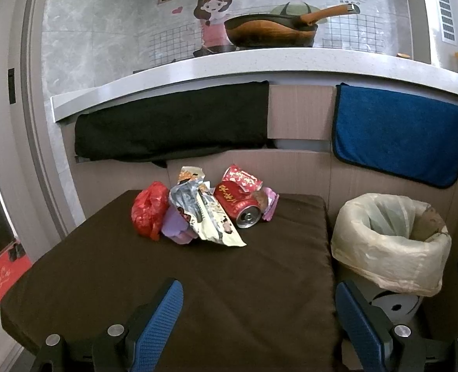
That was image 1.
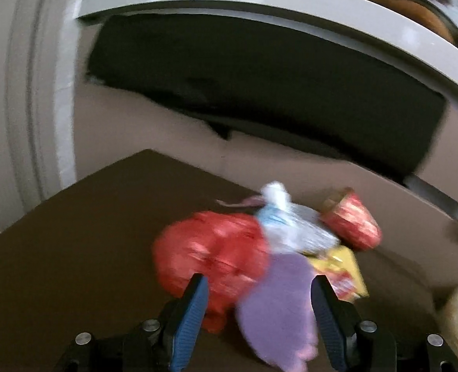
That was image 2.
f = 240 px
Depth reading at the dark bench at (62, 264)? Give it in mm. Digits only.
194
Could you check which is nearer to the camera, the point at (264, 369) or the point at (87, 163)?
point at (264, 369)
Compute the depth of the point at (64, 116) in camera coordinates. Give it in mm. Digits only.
538
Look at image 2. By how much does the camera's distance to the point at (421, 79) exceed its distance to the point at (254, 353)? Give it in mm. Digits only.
71
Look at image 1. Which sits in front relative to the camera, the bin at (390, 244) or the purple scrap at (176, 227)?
bin
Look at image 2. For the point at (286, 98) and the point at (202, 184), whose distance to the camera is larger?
point at (202, 184)
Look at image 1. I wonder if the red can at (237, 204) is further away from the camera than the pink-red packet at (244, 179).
Nope
